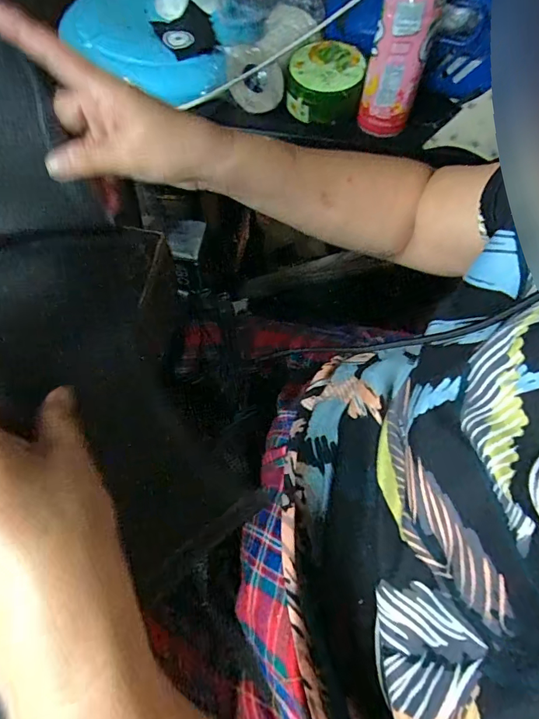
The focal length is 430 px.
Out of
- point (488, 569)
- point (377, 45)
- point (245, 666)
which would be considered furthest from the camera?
point (377, 45)

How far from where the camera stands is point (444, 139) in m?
0.512

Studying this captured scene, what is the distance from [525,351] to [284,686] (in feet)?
0.836

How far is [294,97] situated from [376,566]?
510mm

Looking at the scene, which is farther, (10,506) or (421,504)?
(421,504)

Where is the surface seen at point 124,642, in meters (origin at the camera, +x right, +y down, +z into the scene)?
(-0.049, 0.092, 0.153)

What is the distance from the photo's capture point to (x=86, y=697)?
142mm

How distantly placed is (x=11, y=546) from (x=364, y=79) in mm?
562

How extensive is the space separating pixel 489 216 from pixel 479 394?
0.132m

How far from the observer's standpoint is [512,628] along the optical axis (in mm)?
188

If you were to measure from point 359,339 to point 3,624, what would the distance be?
400 millimetres

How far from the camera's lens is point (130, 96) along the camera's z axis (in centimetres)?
25.1

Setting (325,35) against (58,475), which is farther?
(325,35)

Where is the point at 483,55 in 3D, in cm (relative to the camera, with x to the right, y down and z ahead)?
(25.2, -36.2, 48.4)

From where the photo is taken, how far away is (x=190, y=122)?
267mm

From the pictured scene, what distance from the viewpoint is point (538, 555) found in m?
0.195

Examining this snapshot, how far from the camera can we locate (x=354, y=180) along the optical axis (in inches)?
13.04

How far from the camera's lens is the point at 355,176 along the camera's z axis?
1.088ft

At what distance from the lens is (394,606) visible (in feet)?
0.769

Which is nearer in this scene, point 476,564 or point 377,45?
point 476,564

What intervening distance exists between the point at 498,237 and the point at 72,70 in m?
0.274

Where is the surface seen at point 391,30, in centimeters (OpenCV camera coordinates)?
(12.8, -34.9, 42.2)

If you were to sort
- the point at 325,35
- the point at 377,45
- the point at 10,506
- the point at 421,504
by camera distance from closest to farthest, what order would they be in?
the point at 10,506 < the point at 421,504 < the point at 377,45 < the point at 325,35
